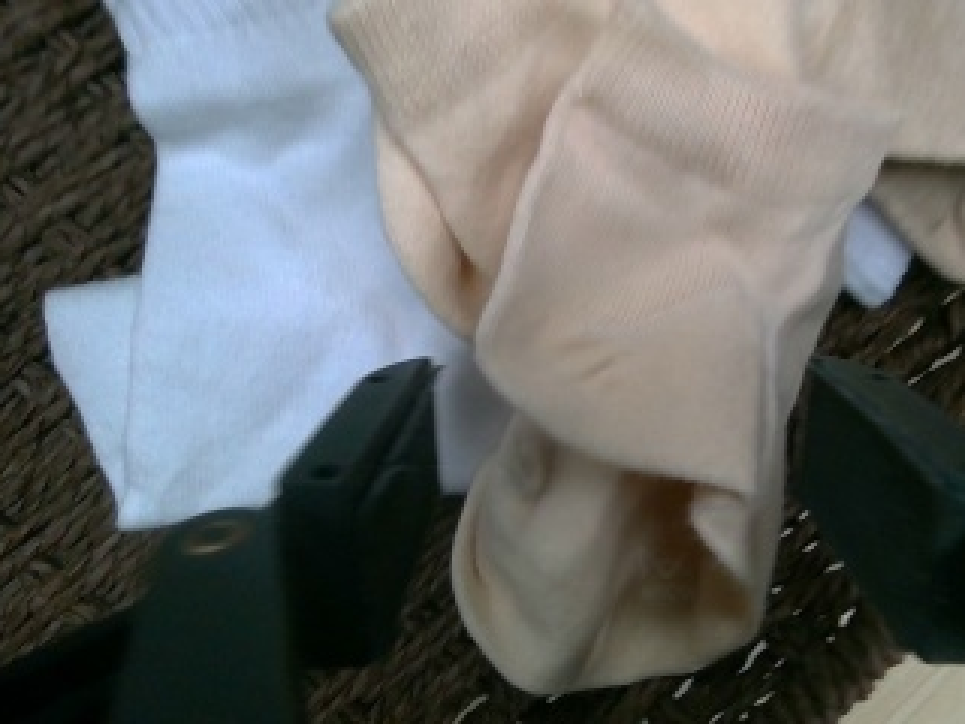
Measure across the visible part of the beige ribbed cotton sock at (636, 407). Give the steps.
Real size ≈ 11.5 cm
Opposite edges: (562, 688), (730, 59)
Size in pixels = √((730 - 562)² + (688 - 59)²) = 651 px
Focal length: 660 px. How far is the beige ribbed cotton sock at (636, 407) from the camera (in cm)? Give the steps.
Distance = focal length · real size / size in pixels = 660 · 11.5 / 651 = 11.7 cm
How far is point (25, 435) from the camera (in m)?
0.131
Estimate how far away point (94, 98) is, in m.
0.130
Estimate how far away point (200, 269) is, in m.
0.125
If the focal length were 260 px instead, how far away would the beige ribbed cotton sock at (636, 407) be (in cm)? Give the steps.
Distance = focal length · real size / size in pixels = 260 · 11.5 / 651 = 4.6 cm
